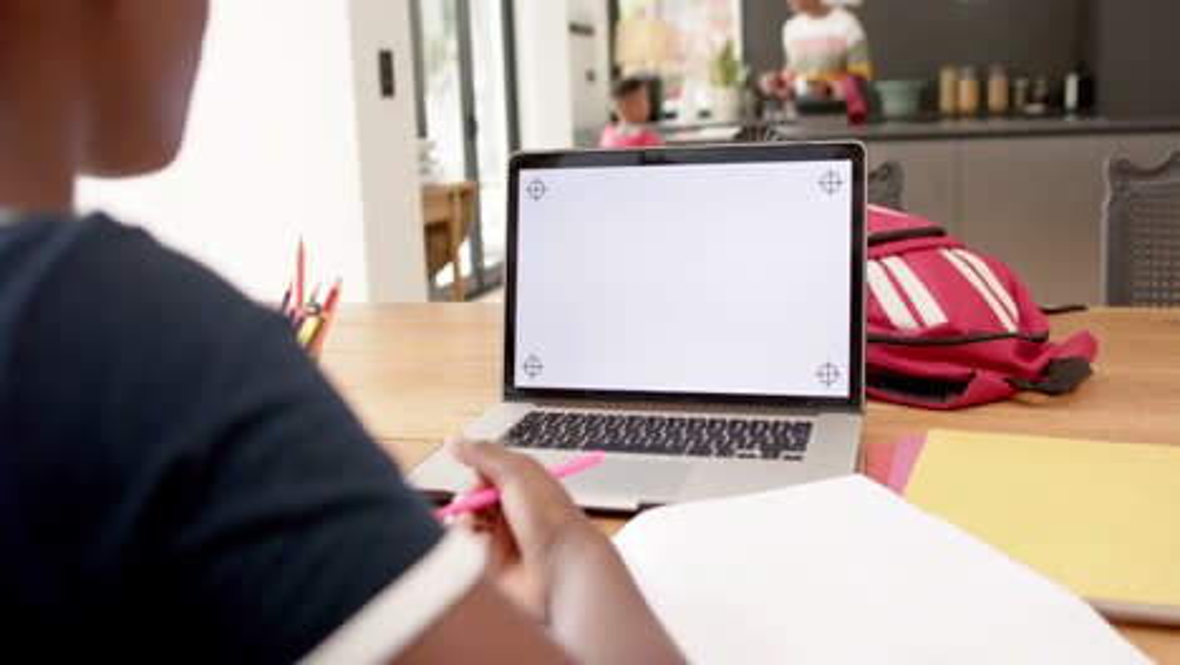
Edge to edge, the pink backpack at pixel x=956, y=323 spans 0.25 m.
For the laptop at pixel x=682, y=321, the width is 0.38 m.
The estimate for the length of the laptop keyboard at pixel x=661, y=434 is 0.28 m.
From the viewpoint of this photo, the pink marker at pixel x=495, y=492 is 1.24 m away.
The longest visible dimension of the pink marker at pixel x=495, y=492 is 0.13 m.
